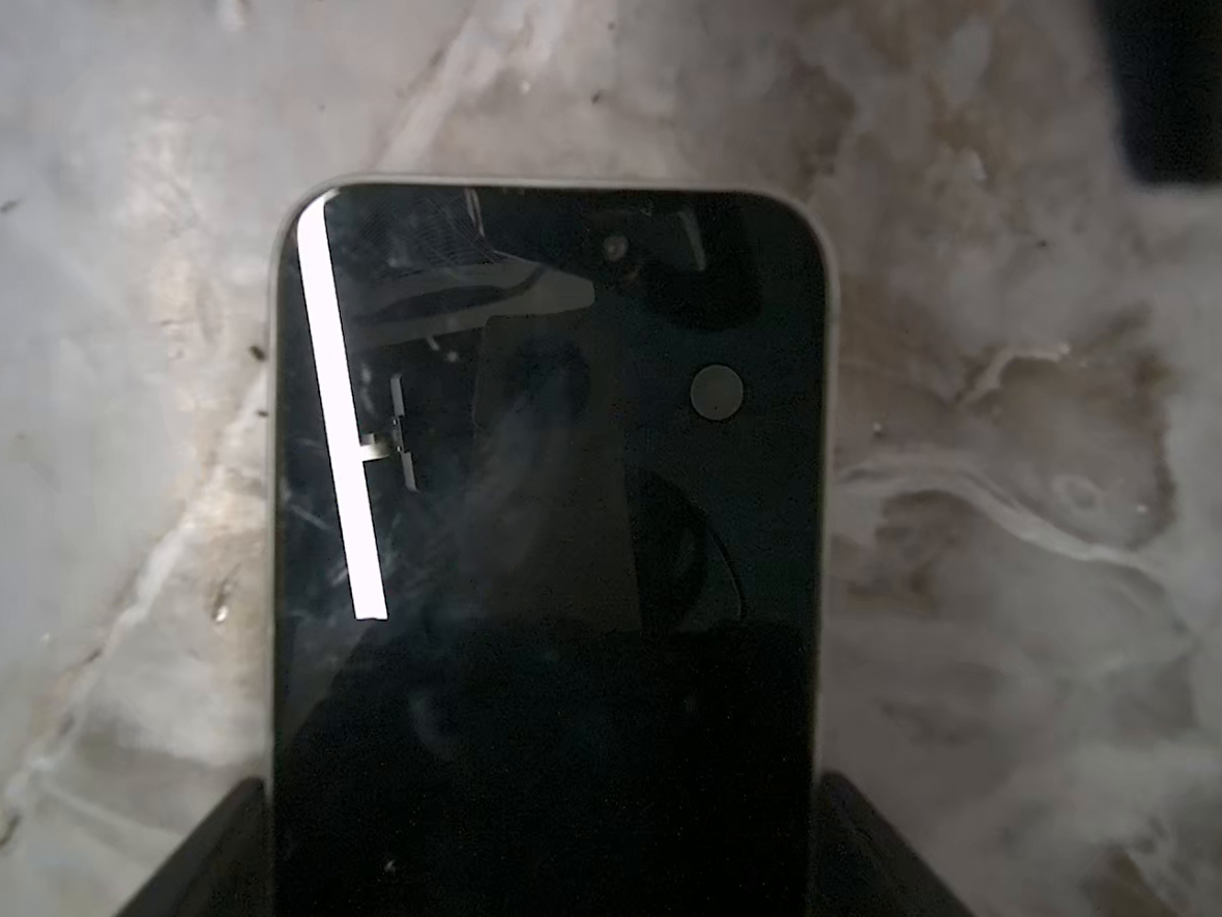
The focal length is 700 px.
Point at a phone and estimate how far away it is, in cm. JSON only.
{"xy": [547, 553], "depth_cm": 8.8}
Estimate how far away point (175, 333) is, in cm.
9.5
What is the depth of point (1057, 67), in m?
0.106
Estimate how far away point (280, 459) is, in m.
0.088
